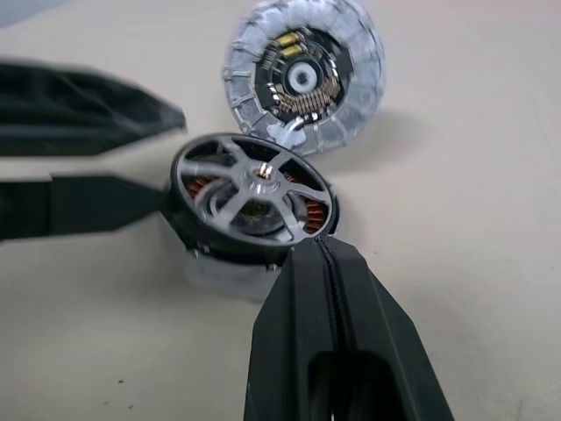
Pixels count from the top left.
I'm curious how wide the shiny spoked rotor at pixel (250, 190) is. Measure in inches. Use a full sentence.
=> The shiny spoked rotor at pixel (250, 190) has a width of 3.4 inches.
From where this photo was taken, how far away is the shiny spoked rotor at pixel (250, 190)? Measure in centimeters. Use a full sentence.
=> Relative to the camera, the shiny spoked rotor at pixel (250, 190) sits at a depth of 17.9 centimeters.
